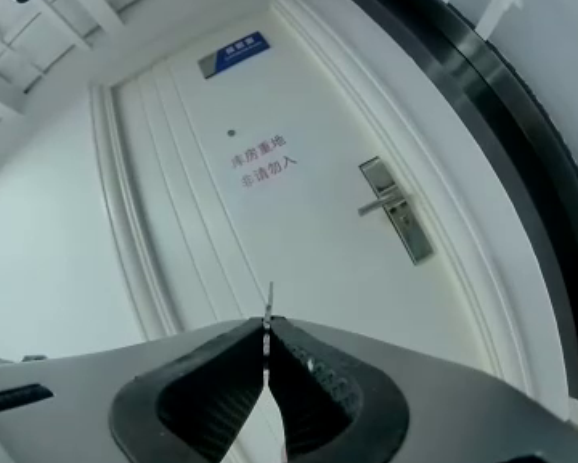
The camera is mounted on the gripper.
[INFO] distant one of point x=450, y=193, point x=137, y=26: point x=137, y=26
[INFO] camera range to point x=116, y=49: 31.7 inches
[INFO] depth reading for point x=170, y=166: 28.8 inches
